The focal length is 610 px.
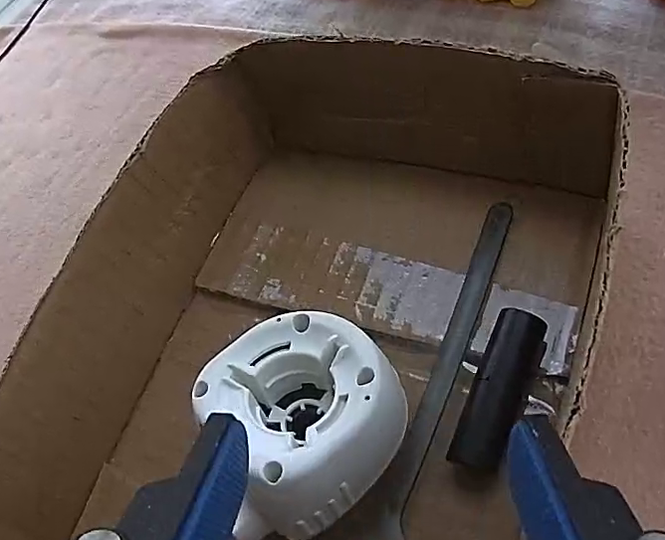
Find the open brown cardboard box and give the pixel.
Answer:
(612, 216)

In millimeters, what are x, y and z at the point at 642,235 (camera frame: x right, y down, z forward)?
(119, -13, 215)

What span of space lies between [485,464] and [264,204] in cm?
14.9

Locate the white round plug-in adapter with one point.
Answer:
(298, 426)

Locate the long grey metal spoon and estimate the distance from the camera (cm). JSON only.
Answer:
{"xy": [424, 430], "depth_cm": 19.4}

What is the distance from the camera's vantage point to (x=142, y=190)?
9.01 inches

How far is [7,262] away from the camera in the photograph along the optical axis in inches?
12.47

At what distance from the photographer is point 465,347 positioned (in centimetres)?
20.7

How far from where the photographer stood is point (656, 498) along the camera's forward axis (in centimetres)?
16.5

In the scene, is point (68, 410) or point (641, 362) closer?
point (641, 362)

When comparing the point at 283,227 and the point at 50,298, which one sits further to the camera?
the point at 283,227

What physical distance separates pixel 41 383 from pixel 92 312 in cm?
3.3

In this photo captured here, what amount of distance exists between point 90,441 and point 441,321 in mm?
142

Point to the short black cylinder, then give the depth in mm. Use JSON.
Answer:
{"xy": [497, 399], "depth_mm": 181}

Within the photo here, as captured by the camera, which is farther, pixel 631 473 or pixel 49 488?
pixel 49 488

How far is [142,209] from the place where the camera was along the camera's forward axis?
0.230m

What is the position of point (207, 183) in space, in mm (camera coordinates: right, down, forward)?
(-54, -37, 257)

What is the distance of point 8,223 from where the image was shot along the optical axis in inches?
13.20

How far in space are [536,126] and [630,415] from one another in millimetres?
106

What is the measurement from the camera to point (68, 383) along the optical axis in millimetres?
210

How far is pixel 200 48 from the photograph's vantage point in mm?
366
